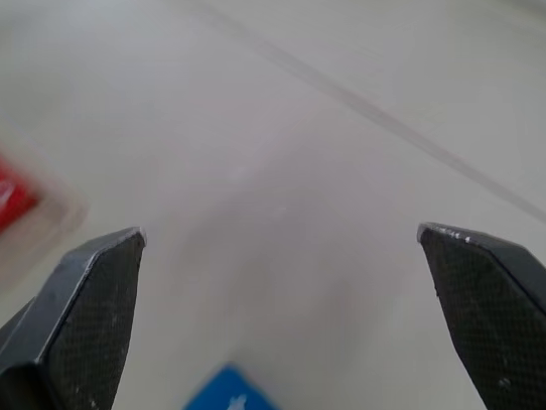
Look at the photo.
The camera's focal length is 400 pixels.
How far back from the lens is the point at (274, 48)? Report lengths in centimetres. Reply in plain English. The camera is separated from the point at (274, 48) by 28.2 centimetres.
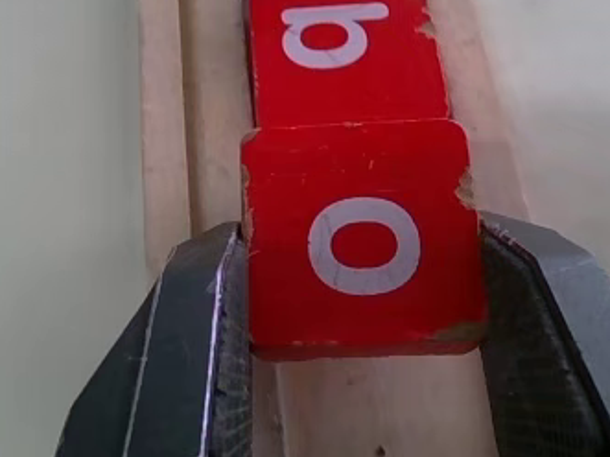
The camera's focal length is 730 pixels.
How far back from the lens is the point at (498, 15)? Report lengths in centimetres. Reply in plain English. The camera is separated from the point at (498, 15) by 13.5 centimetres.
